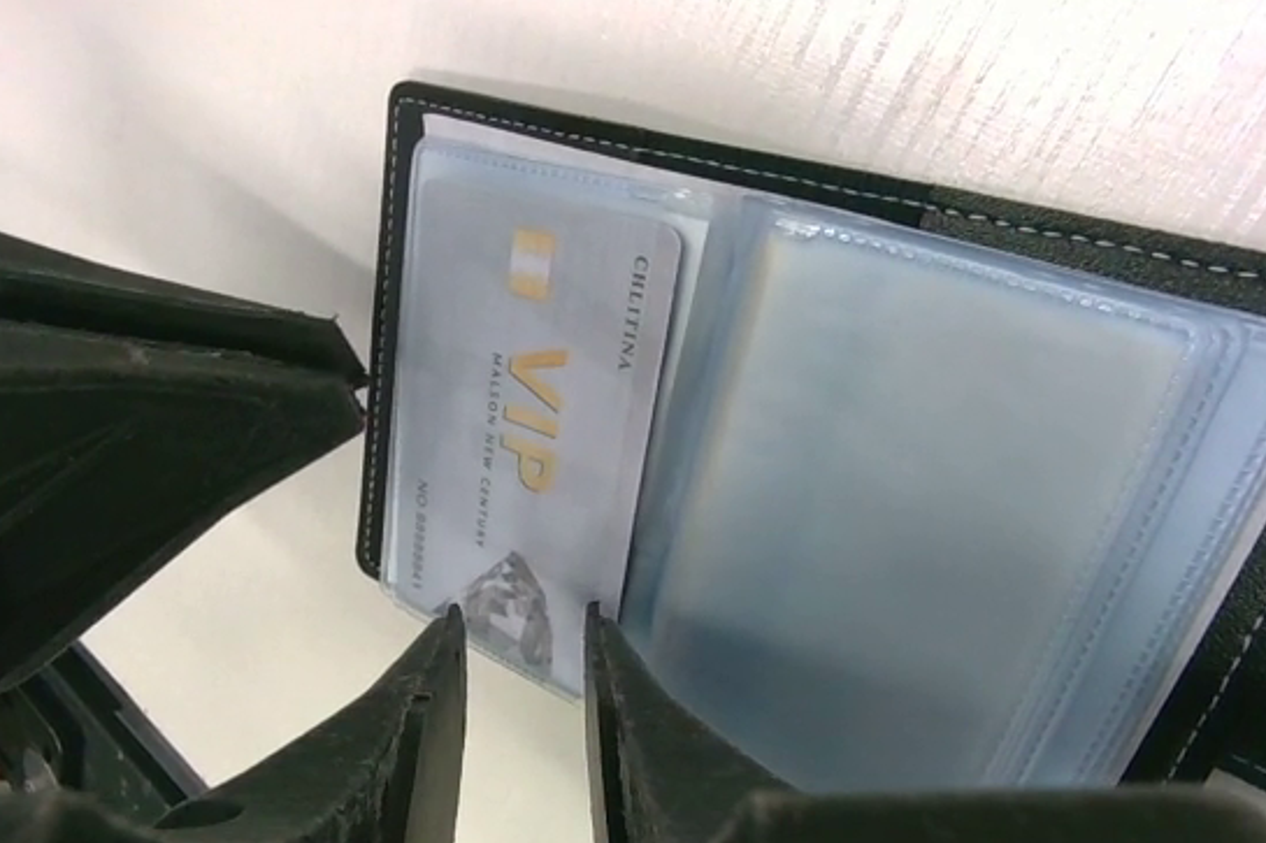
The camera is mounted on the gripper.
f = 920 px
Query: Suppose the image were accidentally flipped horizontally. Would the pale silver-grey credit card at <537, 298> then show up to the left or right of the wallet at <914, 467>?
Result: Right.
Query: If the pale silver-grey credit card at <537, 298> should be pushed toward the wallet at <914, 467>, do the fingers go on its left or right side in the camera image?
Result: Left.
